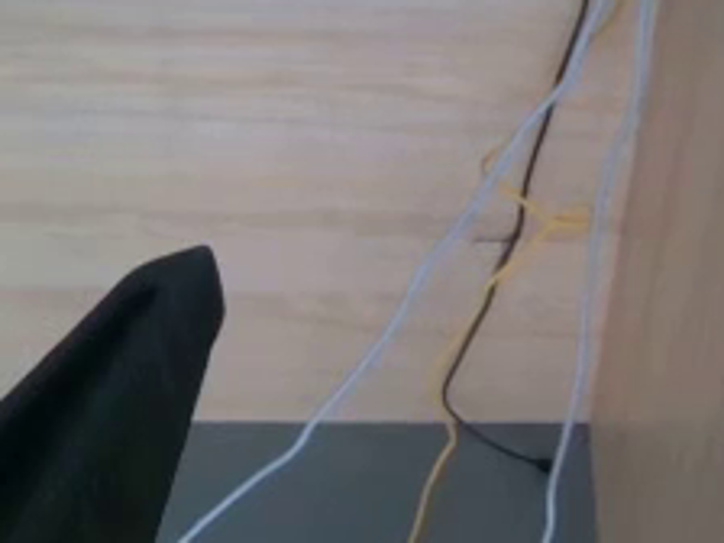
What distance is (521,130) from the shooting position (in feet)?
3.196

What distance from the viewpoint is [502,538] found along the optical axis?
45.20 inches

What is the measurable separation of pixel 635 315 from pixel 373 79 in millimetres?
303

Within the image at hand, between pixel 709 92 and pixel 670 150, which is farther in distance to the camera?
pixel 670 150

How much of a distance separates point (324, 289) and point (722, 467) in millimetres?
575

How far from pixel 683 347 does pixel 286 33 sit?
1.398 feet

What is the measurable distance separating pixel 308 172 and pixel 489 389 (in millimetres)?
338

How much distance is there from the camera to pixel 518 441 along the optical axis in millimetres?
1219

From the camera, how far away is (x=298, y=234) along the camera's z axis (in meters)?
1.086

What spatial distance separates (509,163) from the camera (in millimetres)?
1000

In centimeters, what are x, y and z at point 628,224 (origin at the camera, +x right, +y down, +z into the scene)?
(24.8, -4.1, 100.0)

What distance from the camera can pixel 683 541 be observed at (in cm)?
72.1

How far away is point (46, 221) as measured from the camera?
3.641ft

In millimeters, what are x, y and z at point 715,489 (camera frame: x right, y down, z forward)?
(211, 131, 626)

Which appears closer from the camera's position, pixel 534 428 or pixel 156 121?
pixel 156 121

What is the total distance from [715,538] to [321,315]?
23.62 inches

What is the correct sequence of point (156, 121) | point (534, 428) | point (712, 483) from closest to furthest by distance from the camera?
point (712, 483) < point (156, 121) < point (534, 428)

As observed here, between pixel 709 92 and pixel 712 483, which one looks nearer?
pixel 712 483

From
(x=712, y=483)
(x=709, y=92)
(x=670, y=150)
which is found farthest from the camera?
(x=670, y=150)

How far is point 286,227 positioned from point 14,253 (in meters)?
0.265

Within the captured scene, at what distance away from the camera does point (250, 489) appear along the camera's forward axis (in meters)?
1.222

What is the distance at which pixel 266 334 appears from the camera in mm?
1185

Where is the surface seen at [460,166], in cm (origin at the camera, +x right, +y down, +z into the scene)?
(9.3, -9.3, 100.8)
